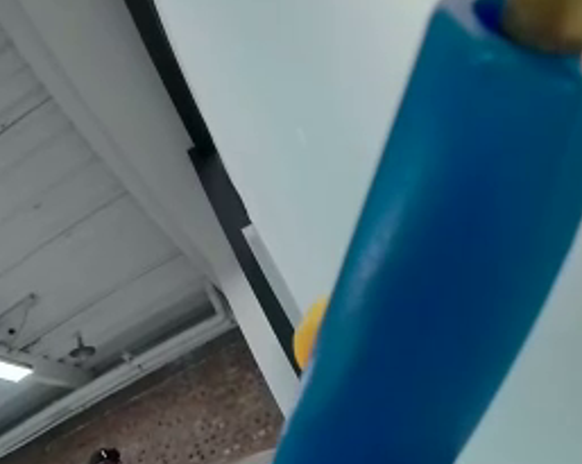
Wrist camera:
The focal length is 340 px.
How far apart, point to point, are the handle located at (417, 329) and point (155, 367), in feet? 10.2
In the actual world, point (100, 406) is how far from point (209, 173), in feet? 8.0
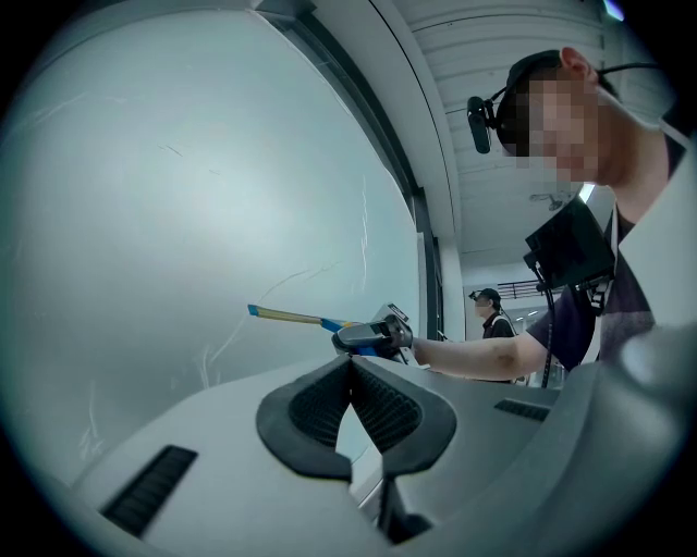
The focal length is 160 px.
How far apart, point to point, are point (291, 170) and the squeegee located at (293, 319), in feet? 0.9
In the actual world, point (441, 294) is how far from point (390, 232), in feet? 5.2
